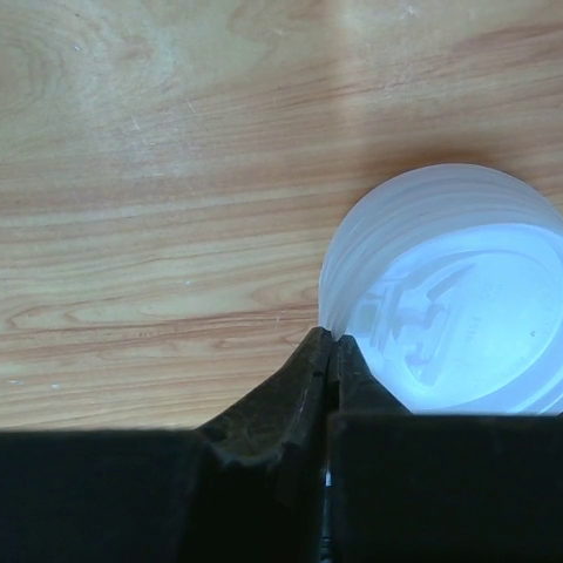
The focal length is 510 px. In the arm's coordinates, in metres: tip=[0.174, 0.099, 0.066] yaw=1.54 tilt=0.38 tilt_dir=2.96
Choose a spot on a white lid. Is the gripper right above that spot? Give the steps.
White lid: pixel (468, 290)
Where the gripper would land: (329, 262)
Gap right in the image ≈ 0.042 m
Gap up in the image ≈ 0.011 m (measured in the arm's xy plane; from this camera angle, the point appears below the landing spot)
Image right, in the arm's axes = (cos(yaw), sin(yaw)) = (cos(1.54), sin(1.54)) = (0.031, 1.000)
Image up, in the arm's axes = (-sin(yaw), cos(yaw)) = (-1.000, 0.031)
Move = gap right * image right + gap up * image up = 0.042 * (0.031, 1.000) + 0.011 * (-1.000, 0.031) = (-0.010, 0.042) m
New position = tip + move = (0.174, 0.099) + (-0.010, 0.042) = (0.164, 0.141) m
Length of the move = sqrt((-0.010)^2 + 0.042^2) = 0.043 m
Lined up (within 0.02 m)? 0.043 >= 0.02, so no
